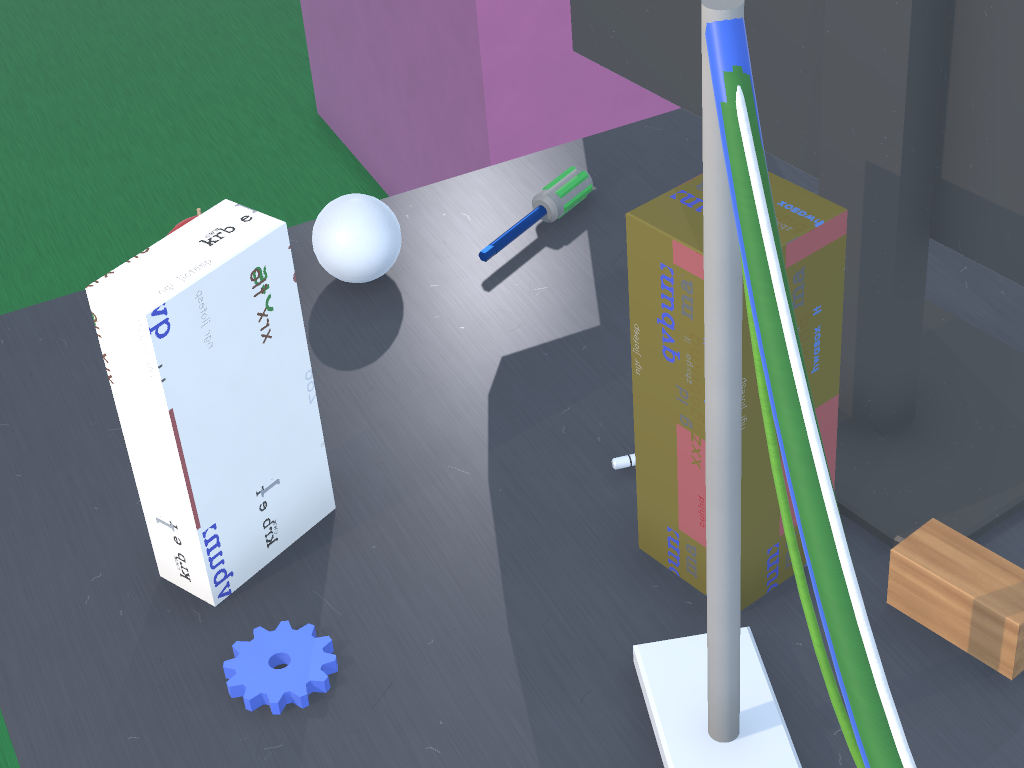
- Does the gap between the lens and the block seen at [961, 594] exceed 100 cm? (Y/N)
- N
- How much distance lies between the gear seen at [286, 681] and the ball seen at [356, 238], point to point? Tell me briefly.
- Best guess: 34.1 cm.
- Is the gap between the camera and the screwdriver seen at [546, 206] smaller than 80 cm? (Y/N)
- N
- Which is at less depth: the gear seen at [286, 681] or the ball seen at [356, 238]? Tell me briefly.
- Going with the gear.
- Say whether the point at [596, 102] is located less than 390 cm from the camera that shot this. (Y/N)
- Y
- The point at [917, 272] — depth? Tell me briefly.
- Around 92.4 cm.
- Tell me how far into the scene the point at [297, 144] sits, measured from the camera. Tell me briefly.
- The depth is 298.5 cm.
